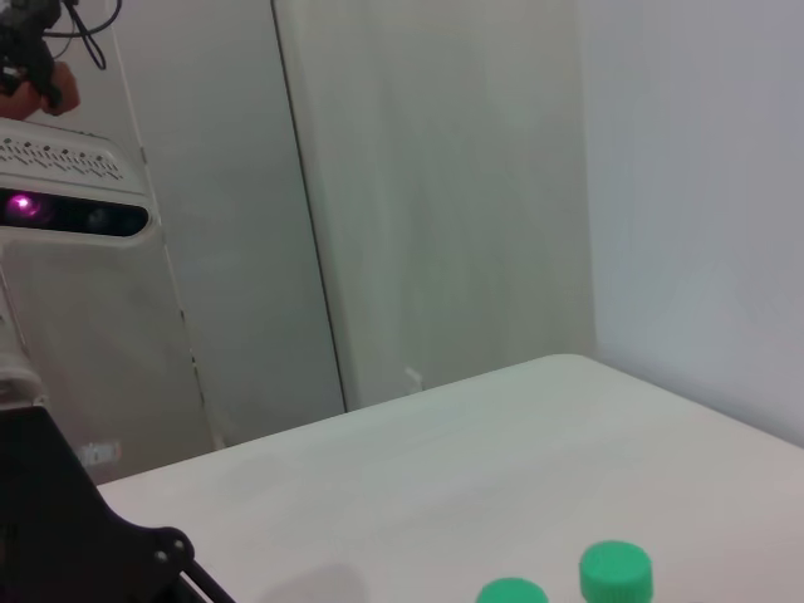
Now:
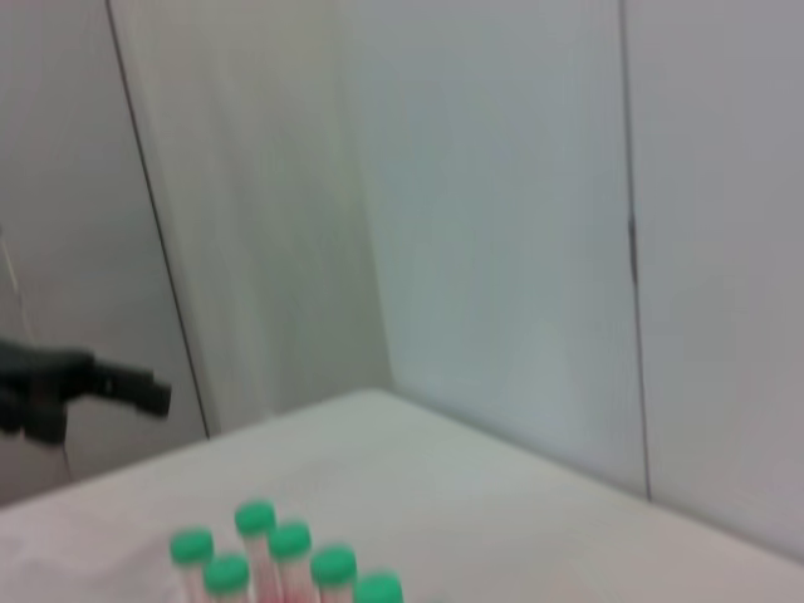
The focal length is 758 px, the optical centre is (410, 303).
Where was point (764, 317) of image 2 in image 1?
out of view
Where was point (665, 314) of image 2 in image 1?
out of view
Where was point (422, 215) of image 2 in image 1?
[669, 122]
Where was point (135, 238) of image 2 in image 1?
[274, 173]
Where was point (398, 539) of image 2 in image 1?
[657, 582]
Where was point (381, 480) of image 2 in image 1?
[605, 482]
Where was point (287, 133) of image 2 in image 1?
[452, 45]
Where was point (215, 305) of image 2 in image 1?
[356, 248]
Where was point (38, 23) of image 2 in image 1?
out of view
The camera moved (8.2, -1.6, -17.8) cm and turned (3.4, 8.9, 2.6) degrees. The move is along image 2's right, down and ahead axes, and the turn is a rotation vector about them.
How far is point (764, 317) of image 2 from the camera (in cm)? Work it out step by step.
Match in image 1: out of view, so can't triangulate
Depth by eye: about 48.1 cm
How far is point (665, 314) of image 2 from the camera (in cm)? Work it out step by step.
Match in image 1: out of view, so can't triangulate
Depth by eye: about 54.6 cm
